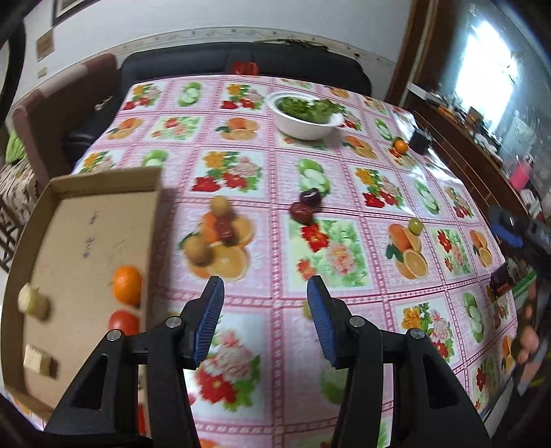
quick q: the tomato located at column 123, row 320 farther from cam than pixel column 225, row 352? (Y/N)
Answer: N
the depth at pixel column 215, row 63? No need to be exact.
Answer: 42 inches
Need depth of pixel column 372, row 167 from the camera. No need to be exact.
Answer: 14 inches
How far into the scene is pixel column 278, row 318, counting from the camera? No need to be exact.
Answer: 7 inches
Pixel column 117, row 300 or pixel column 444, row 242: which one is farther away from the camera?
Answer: pixel column 444, row 242
